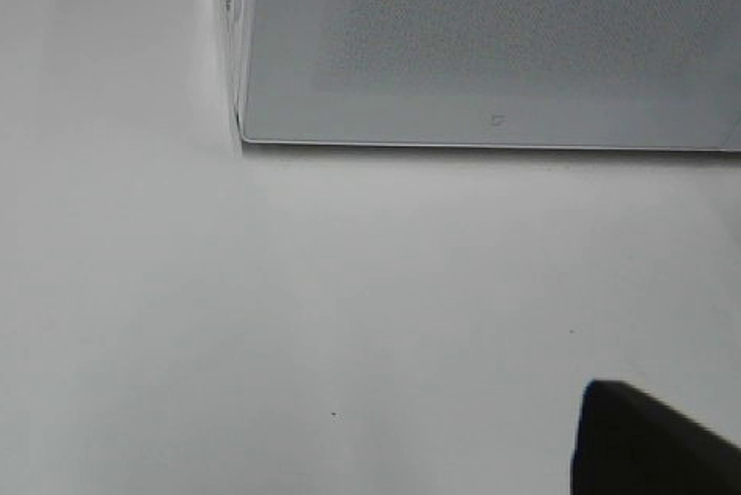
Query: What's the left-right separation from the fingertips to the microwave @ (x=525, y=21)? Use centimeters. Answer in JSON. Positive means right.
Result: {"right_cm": 16.3}
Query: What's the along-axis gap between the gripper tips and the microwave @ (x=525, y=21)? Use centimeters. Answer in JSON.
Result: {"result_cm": 38.4}
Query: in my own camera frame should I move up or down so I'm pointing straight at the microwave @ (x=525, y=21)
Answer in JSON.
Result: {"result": "up"}
